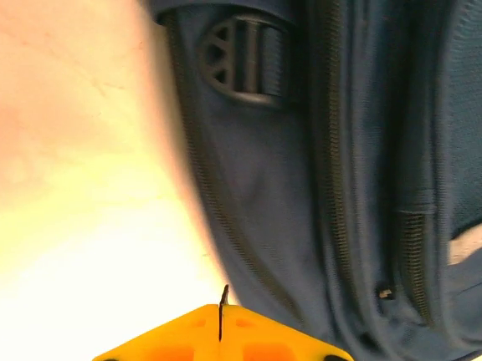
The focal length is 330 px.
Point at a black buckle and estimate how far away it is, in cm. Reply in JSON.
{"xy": [244, 50], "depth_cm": 13.0}
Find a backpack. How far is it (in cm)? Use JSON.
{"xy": [278, 94], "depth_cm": 13.8}
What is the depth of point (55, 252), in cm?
13.1
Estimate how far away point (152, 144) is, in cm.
14.7
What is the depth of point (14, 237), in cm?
12.1
